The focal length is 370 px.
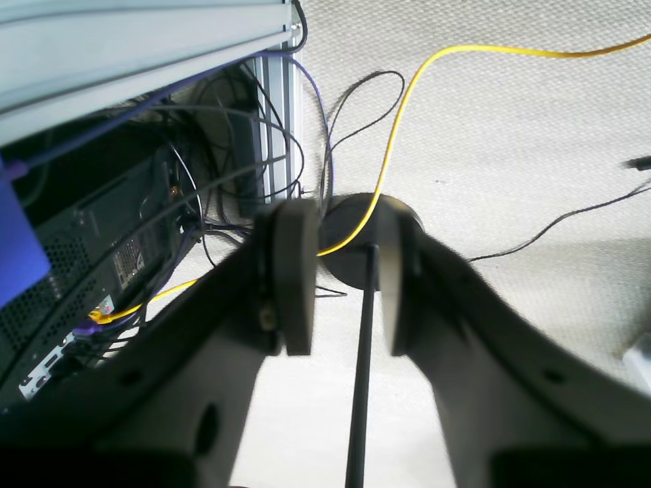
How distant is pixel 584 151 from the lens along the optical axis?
23.03 inches

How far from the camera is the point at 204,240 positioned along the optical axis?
2.449 feet

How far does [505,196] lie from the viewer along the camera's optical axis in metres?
0.65

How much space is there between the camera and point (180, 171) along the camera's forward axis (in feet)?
2.03

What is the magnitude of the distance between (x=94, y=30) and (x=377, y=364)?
911 mm

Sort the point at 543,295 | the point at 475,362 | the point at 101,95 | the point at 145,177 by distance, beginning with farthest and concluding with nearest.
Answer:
1. the point at 543,295
2. the point at 145,177
3. the point at 101,95
4. the point at 475,362

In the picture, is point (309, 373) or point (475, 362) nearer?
point (475, 362)

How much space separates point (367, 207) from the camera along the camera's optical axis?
0.68 metres

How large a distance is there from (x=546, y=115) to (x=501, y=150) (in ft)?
0.27

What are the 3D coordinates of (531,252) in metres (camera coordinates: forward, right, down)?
(0.713, 0.408, 0.017)

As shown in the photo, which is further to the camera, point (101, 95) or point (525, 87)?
point (525, 87)

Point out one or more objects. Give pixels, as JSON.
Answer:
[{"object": "yellow cable", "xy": [425, 66]}]

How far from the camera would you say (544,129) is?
57.7 centimetres

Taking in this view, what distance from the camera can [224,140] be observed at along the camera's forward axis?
64.7cm

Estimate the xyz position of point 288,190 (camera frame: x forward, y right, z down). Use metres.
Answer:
(0.672, -0.065, -0.095)

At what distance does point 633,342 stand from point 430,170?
0.65 metres

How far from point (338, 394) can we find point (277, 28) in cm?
91.0

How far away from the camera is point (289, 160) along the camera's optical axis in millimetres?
643
